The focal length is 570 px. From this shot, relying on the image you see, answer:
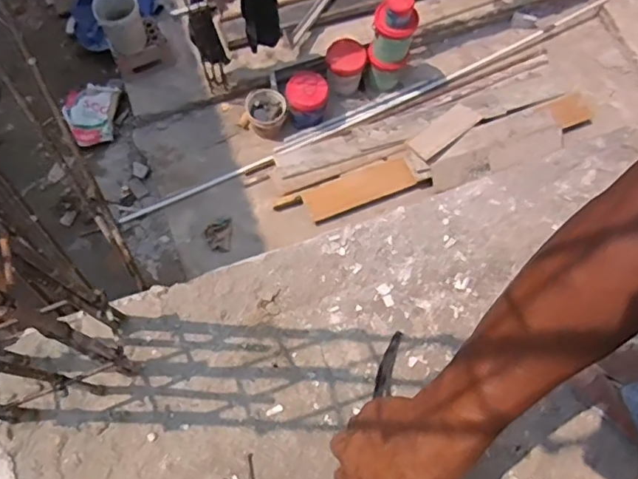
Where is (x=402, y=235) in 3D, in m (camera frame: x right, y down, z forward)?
(0.095, -0.004, 0.649)

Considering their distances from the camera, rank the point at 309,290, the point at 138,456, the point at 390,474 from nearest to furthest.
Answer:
the point at 390,474 < the point at 138,456 < the point at 309,290

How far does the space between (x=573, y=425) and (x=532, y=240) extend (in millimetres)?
203

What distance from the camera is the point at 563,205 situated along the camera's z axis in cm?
66.8

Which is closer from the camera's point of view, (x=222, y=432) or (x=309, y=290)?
(x=222, y=432)

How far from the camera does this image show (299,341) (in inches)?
23.61

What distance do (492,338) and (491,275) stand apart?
31.5 cm

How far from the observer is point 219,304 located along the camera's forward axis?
607mm

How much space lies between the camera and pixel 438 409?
0.361 m

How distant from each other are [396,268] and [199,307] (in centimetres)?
22.0

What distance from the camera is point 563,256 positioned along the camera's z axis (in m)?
0.304

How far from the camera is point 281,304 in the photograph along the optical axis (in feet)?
2.006

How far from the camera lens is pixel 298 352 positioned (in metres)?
0.595

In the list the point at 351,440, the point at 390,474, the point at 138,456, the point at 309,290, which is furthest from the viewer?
the point at 309,290

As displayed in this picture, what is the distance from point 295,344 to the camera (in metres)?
0.598

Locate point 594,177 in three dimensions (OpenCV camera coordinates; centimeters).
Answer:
(32.6, -7.2, 68.3)

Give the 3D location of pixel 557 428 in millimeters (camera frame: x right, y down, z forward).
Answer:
(246, 195, 580)

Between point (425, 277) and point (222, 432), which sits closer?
point (222, 432)

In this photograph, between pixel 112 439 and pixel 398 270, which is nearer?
pixel 112 439

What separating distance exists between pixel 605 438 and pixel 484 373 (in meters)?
0.326

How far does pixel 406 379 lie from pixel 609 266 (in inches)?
13.27

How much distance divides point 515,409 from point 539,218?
14.65 inches

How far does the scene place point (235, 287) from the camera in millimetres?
615
